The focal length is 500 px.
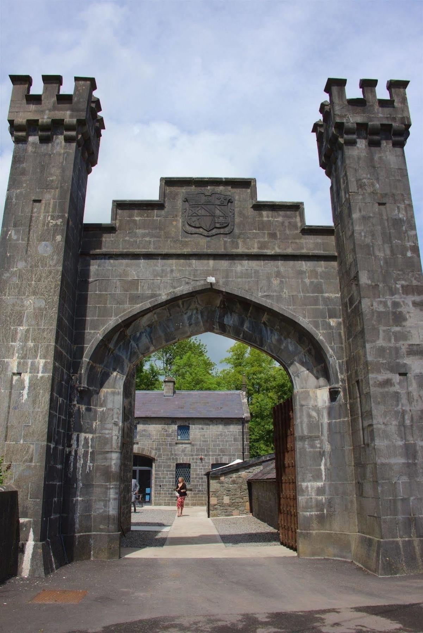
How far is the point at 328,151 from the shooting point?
9555 mm

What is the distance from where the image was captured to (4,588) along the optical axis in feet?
19.2

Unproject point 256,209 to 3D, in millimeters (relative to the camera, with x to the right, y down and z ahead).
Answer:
(867, -2046, 9602)

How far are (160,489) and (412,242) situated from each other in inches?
795

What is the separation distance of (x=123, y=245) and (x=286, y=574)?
237 inches

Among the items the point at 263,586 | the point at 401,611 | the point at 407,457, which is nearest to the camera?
the point at 401,611

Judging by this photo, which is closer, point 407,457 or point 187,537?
point 407,457

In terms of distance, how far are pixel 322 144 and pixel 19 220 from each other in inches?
232

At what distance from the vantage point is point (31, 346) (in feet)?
25.1

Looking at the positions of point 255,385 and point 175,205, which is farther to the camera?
point 255,385

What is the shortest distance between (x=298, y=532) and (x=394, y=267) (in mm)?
4595

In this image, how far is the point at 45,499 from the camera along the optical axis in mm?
7055

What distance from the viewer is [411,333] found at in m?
7.88

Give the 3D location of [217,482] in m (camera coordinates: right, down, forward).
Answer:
(0.22, 6.10, 18.50)

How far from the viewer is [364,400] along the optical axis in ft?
25.4

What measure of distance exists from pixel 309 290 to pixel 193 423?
1796cm

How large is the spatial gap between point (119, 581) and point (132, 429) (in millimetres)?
6147

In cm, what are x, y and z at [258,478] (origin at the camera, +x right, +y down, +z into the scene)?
(145, 497, 1544)

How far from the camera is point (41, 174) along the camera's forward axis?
8758mm

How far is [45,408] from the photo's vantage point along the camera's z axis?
23.9 ft

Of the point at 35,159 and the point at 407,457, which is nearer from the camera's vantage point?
the point at 407,457

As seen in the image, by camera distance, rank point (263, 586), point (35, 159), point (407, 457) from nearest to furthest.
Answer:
point (263, 586)
point (407, 457)
point (35, 159)

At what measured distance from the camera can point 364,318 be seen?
7.89 m
